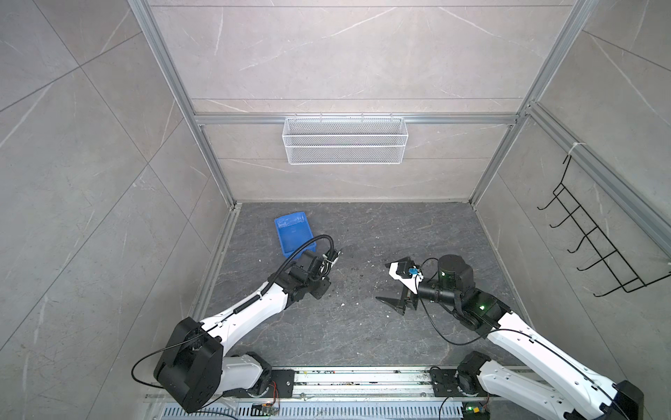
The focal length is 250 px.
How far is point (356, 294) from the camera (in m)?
0.933
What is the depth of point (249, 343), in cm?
82.4
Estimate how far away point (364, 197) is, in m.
1.264
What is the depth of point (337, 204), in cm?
123.3
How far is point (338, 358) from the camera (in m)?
0.798
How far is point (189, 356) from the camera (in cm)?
45.3
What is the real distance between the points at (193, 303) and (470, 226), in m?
1.190
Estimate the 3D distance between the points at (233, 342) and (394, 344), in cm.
53.8
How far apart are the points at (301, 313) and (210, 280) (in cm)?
39.7
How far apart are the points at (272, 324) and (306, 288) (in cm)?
32.1
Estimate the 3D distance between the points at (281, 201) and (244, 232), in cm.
23.8
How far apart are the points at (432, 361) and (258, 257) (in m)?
0.727
